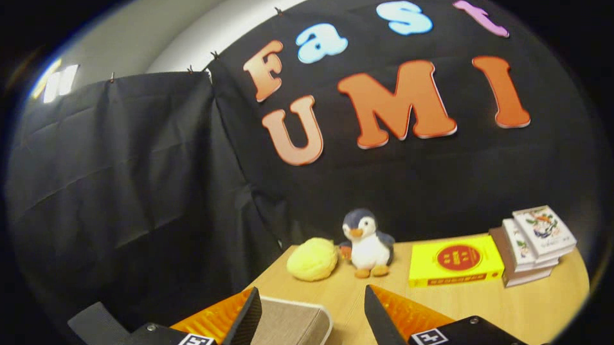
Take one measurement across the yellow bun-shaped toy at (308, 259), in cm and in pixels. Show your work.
Actual size ≈ 16.1 cm
Edges: (287, 259), (337, 259)
Size in the image = 337 − 287 = 50 px
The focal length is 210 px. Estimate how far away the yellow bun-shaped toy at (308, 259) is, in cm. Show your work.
Distance = focal length × actual size ÷ size in the image = 210 × 16.1 ÷ 50 = 67.6 cm
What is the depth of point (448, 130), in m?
0.546
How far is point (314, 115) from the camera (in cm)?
80.6
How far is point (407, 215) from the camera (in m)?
0.766
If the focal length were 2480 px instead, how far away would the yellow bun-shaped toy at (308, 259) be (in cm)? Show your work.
Distance = focal length × actual size ÷ size in the image = 2480 × 16.1 ÷ 50 = 798.6 cm
